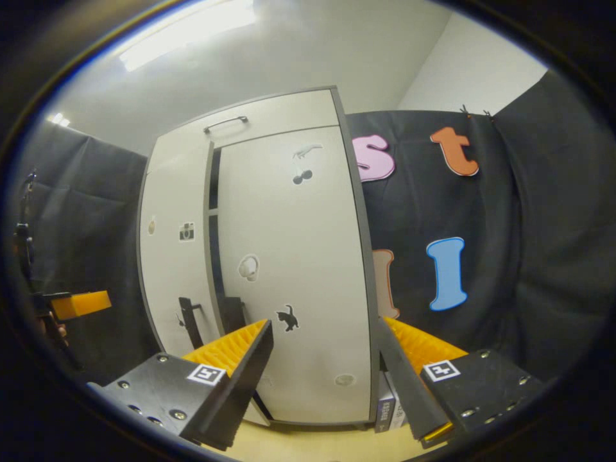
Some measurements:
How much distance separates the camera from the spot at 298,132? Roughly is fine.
36 cm

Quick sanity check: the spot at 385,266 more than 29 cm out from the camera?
Yes

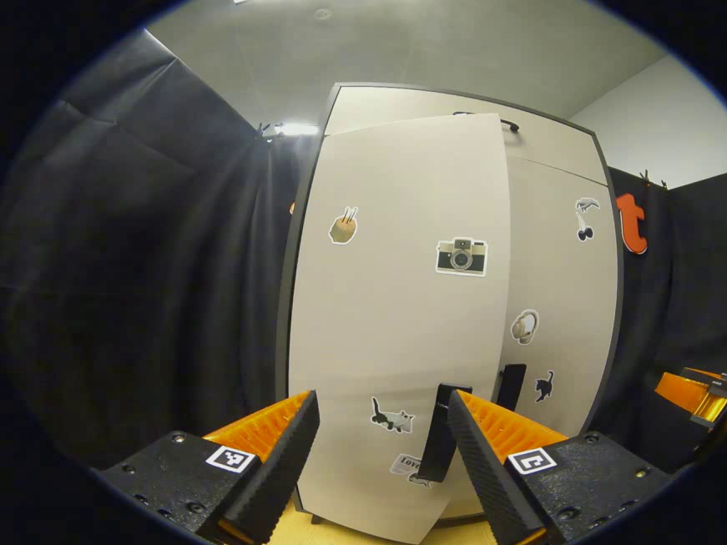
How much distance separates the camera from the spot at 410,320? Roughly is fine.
27 cm

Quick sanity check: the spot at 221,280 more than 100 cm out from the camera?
No

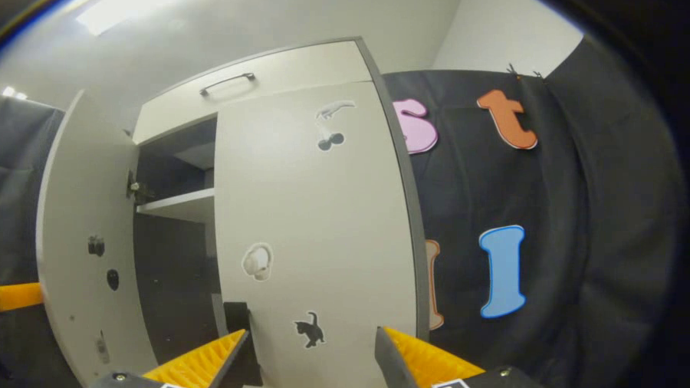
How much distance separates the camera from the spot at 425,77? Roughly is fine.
78 cm

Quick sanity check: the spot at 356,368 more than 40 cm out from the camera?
No

